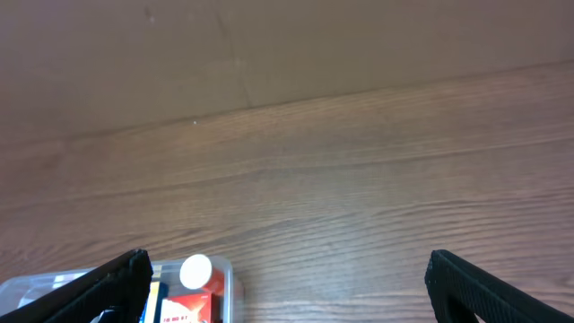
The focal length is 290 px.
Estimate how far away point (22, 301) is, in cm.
40.2
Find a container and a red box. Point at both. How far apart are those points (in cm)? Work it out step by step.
Container: pixel (22, 288), depth ≈ 39.0 cm
Red box: pixel (188, 309), depth ≈ 38.8 cm
Gap in the image plane ≈ 22.6 cm
Depth gap = 39.0 − 38.8 = 0.2 cm
Total distance = √(gap in the image plane² + depth gap²) = √(22.6² + 0.2²) = 22.6 cm
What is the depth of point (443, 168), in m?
0.473
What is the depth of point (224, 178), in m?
0.531
